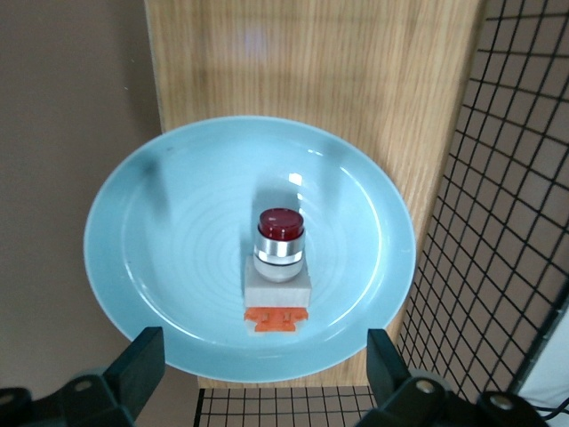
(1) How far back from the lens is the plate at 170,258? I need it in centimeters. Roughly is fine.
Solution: 21 centimeters.
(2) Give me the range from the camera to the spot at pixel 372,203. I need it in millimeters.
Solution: It's 191 millimeters away.
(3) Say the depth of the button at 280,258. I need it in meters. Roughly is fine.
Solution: Looks like 0.18 meters.
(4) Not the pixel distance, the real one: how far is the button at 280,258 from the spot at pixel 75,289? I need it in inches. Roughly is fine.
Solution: About 14 inches.
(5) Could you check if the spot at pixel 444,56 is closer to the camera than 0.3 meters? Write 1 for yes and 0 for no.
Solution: 1
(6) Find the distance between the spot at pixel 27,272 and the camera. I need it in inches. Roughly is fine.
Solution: Estimated at 16 inches.
